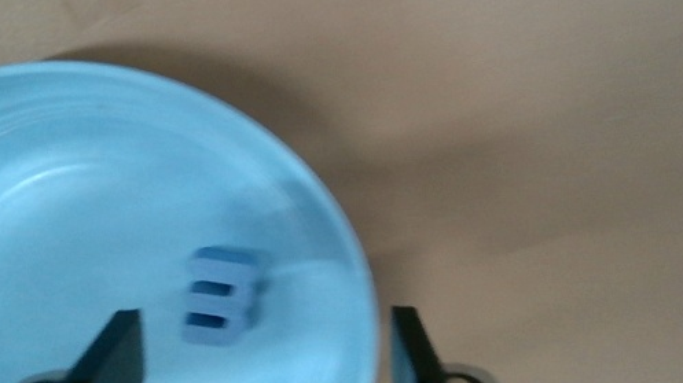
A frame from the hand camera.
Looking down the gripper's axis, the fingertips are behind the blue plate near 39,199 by 2.9 centimeters.
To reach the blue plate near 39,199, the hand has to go left.
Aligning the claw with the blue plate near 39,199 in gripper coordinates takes 8.4 centimeters to the left and 3.3 centimeters up.
